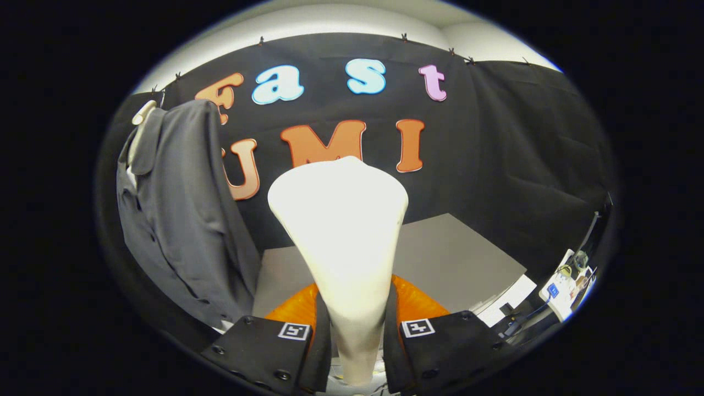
- Tell me the distance between the spot at [405, 122] and the spot at [450, 151]. Report lengths in centimetres.
= 42.1
- What's the z-distance of the spot at [445, 143] from the camera? Report lengths in centimetres.
= 102.5
- How far does the camera sit from the spot at [450, 151]? Report lengths in centimetres.
= 105.9
- I want to know how far the spot at [440, 186] is from the spot at [445, 143]. Report lengths in centimetres.
= 34.7
- the depth at the spot at [246, 183]? Report lengths in centimetres.
= 70.3
